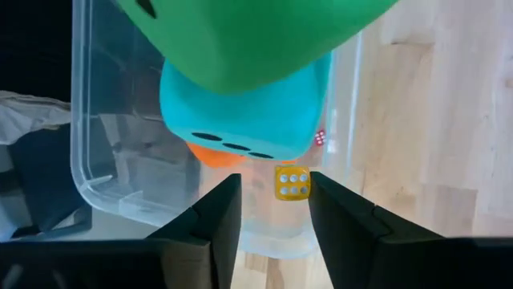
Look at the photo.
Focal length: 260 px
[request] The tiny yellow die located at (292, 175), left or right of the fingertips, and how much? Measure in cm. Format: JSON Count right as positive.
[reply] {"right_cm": 0.5}
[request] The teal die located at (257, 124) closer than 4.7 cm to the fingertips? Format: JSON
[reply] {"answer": true}
